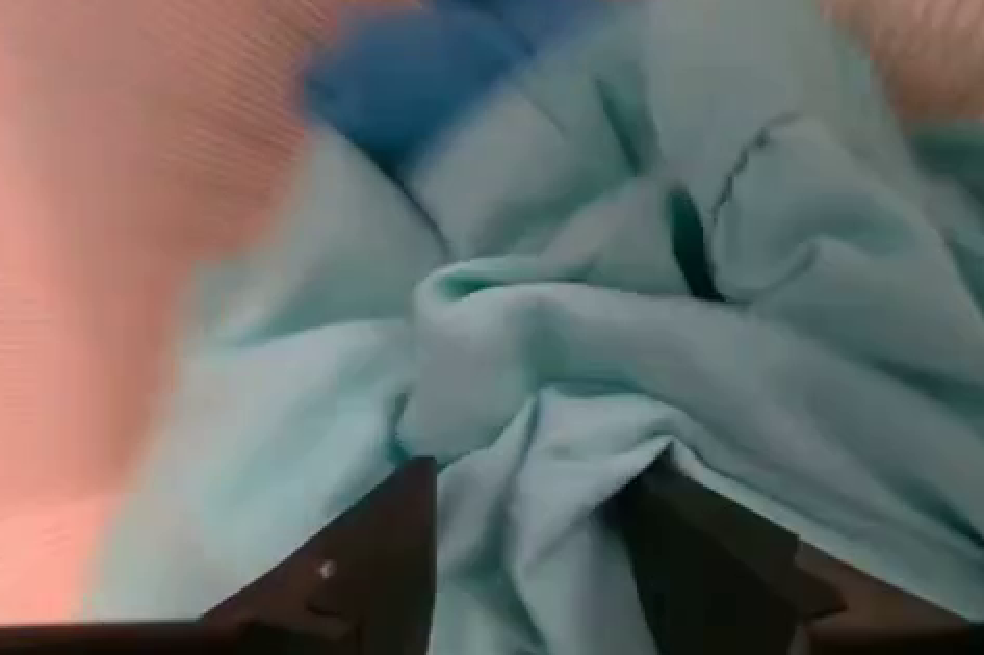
[request] Determine how far the end effector tips are from the teal cloth located at (523, 410). Measure in cm. Digits only.
[reply] 1.3
